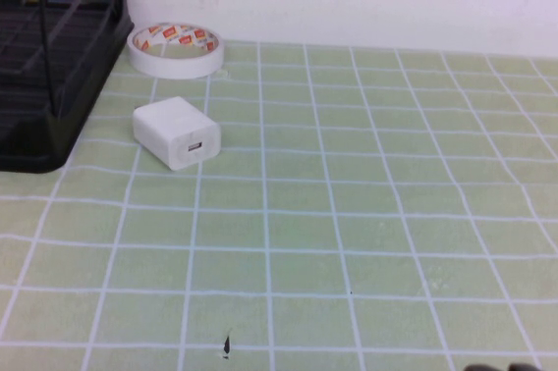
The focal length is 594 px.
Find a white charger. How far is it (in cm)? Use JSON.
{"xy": [177, 133], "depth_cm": 44.2}
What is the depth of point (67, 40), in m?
0.57
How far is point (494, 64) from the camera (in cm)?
64.8
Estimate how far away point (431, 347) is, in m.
0.34
